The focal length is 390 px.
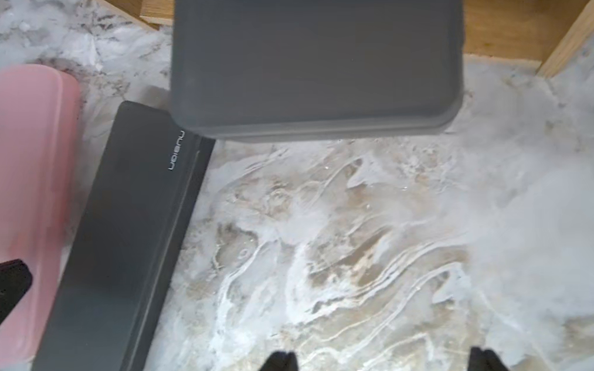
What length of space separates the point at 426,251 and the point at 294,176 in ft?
0.355

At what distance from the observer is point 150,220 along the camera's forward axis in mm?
311

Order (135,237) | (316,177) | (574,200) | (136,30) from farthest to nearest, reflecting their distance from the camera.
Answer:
(136,30) → (135,237) → (316,177) → (574,200)

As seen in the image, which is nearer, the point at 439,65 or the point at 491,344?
the point at 439,65

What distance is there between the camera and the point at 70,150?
1.211ft

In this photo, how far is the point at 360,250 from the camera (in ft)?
0.917

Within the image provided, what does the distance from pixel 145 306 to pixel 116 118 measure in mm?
130

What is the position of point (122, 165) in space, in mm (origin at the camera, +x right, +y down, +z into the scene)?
(-122, -16, 324)

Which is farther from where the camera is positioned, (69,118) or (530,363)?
(69,118)

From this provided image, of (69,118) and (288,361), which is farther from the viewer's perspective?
(69,118)

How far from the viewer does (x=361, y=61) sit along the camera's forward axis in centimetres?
8.5

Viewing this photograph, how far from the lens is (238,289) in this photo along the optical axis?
0.313 meters

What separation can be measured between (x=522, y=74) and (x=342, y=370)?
227 mm

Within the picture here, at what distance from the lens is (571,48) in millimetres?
184

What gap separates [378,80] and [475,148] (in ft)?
0.649

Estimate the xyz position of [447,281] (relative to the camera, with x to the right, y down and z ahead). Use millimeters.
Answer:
(102, 60, 256)

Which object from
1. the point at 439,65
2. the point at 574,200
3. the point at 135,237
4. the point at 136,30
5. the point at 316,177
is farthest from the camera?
the point at 136,30

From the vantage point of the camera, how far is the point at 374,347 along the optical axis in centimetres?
27.3

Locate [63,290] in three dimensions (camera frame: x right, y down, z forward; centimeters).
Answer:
(-16.0, 6.8, 33.6)

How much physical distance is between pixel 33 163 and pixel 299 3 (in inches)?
13.34

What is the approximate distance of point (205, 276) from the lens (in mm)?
323

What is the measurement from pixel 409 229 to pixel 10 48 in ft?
1.258

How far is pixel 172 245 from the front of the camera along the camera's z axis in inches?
12.42
